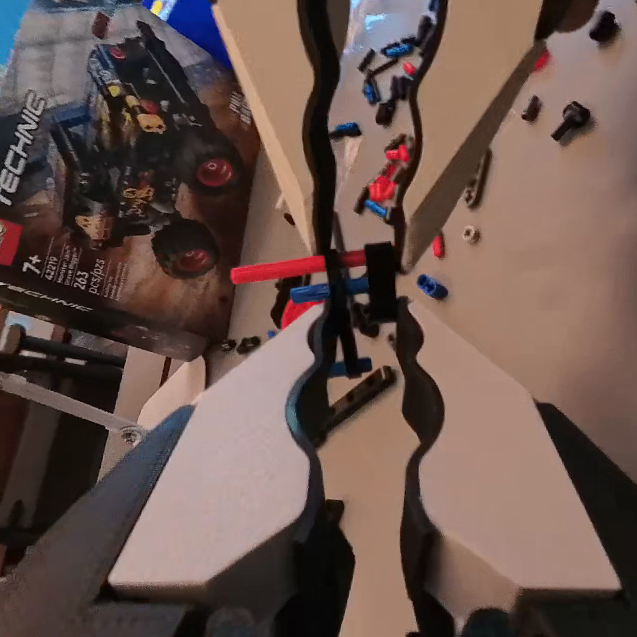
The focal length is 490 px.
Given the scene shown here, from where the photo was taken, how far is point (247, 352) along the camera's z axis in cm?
38.7

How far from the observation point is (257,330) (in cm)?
38.4

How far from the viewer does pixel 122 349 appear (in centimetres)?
308.3

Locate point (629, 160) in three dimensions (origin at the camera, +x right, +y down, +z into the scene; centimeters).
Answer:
(11.5, -5.7, 17.6)

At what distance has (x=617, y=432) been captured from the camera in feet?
0.488

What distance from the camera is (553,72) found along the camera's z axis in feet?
0.720

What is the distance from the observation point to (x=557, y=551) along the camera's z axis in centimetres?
6.2

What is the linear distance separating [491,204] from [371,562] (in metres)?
0.175

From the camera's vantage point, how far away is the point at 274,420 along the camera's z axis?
9.0 centimetres

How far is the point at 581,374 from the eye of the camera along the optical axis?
0.165m

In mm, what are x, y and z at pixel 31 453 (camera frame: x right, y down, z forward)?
(-733, 364, 1330)

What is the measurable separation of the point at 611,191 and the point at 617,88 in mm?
44

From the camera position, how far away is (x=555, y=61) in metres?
0.220

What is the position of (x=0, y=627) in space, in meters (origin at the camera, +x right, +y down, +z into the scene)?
(-0.038, 0.038, 0.060)
